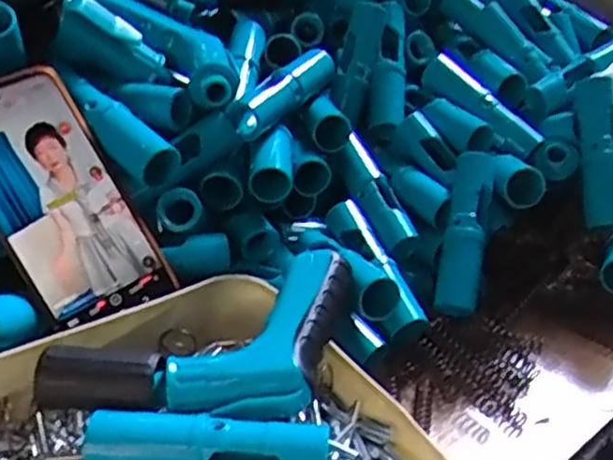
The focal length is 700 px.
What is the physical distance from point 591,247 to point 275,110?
258mm

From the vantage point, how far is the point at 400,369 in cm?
46.7

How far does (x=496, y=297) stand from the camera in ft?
1.723

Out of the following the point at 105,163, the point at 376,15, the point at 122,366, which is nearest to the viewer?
the point at 122,366

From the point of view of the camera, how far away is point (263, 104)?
493 mm

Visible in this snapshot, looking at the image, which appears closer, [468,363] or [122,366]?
[122,366]

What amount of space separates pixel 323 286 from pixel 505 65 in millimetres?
301

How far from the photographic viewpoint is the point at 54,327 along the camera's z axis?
16.12 inches

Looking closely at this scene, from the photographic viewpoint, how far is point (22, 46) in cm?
45.8

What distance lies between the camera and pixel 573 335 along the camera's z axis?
20.26 inches

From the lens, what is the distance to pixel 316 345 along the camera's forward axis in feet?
1.264

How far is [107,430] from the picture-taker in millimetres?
344

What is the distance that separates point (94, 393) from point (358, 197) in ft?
0.869

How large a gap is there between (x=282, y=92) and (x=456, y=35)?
230mm

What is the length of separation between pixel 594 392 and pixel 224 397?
0.279 m

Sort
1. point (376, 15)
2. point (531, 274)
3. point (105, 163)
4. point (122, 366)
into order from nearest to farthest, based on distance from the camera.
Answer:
point (122, 366) → point (105, 163) → point (531, 274) → point (376, 15)

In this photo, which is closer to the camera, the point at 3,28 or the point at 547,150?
the point at 3,28

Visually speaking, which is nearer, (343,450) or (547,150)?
(343,450)

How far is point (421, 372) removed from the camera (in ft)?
1.508

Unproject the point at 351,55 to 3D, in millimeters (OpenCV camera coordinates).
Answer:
(38, -143, 583)

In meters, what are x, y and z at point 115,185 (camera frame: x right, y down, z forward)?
(-0.118, -0.028, 0.445)

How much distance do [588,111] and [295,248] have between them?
0.255m

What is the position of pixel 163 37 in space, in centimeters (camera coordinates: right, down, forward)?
(-10.1, -13.7, 51.3)
